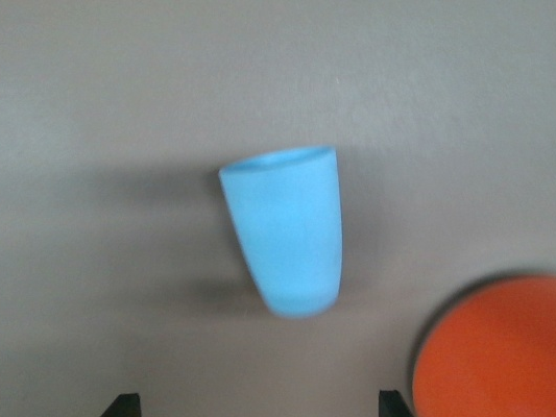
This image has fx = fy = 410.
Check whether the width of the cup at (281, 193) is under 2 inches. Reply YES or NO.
NO.
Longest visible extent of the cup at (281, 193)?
About 4.8 inches, I think.
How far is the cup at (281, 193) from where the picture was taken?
About 9.6 inches.
